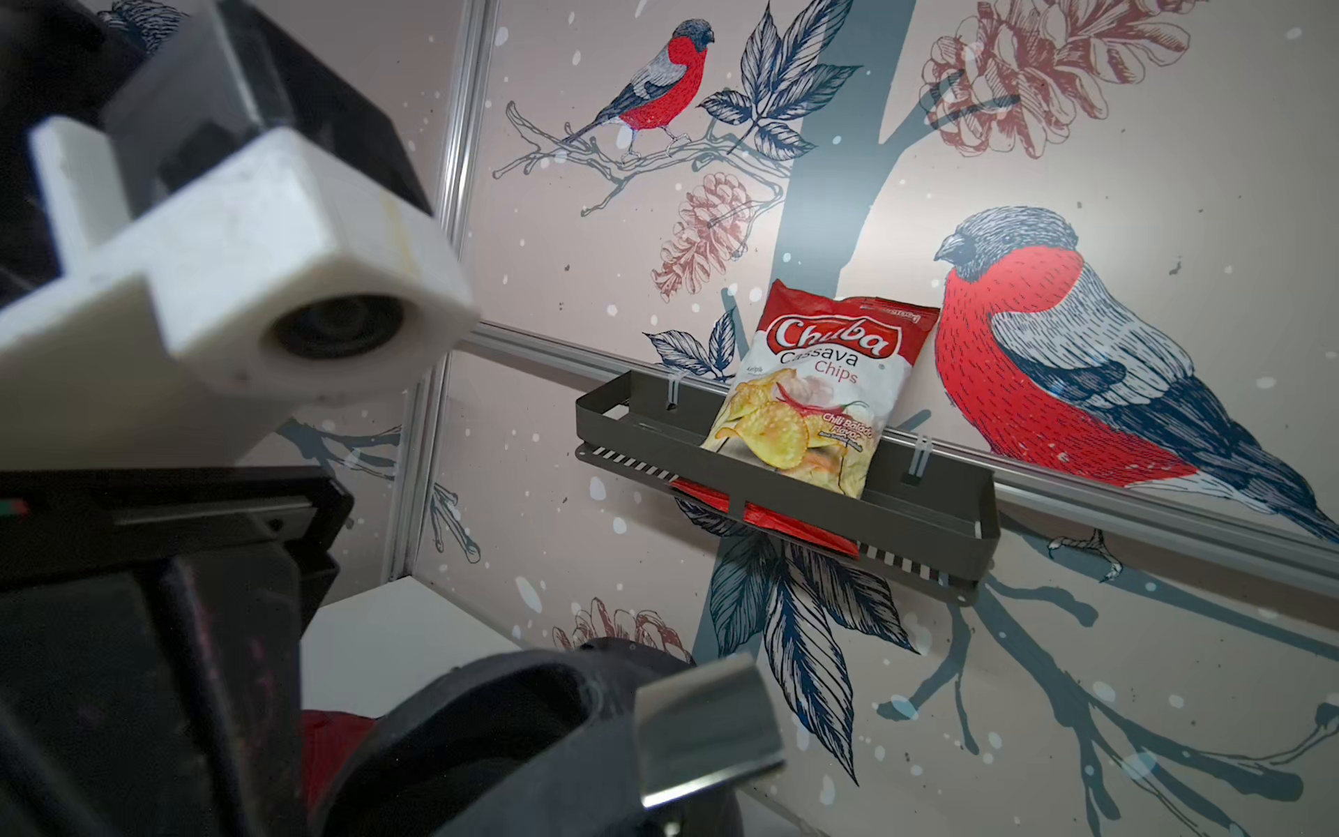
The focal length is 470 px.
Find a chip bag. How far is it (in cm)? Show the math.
Location: (825, 367)
Edges: (751, 347), (892, 409)
Size in the image = √((892 - 751)² + (409 - 347)²) = 154 px
Physical size ≈ 15.9 cm
Depth = focal length × physical size / size in the image = 470 × 15.9 / 154 = 48.5 cm
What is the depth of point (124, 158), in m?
0.07
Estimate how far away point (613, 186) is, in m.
0.67
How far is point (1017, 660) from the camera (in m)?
0.49
